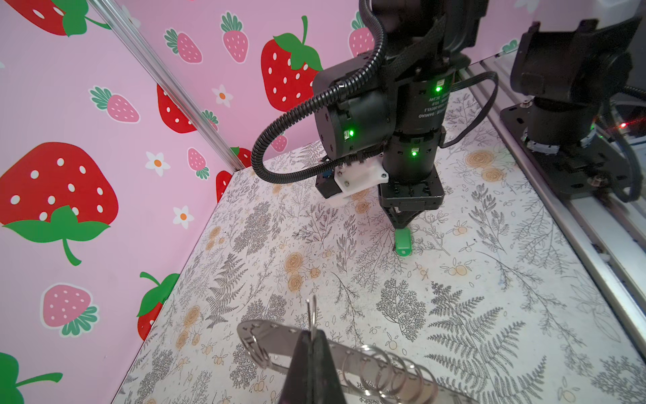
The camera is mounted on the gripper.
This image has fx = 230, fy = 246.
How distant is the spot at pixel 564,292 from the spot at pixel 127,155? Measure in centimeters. They're about 80.5 cm apart.
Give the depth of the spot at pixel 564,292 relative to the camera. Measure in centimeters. About 22.9 cm from the camera.
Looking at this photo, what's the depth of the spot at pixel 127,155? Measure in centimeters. About 55.0 cm.
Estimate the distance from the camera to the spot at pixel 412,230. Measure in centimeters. Roughly 34.6 cm.
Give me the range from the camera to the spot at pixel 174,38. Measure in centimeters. 58.5 cm or so.
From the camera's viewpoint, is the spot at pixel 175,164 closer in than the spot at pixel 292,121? no
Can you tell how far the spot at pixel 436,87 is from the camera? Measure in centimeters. Roughly 17.9 cm from the viewpoint.
